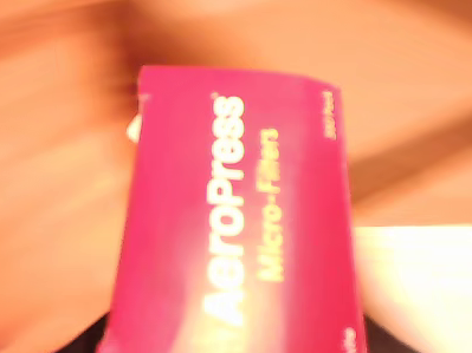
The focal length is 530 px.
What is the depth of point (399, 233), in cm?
33.9
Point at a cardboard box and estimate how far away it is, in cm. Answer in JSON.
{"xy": [434, 21], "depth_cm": 41.0}
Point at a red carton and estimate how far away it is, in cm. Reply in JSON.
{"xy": [234, 350], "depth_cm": 6.8}
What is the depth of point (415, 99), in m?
0.348
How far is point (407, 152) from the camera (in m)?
0.351
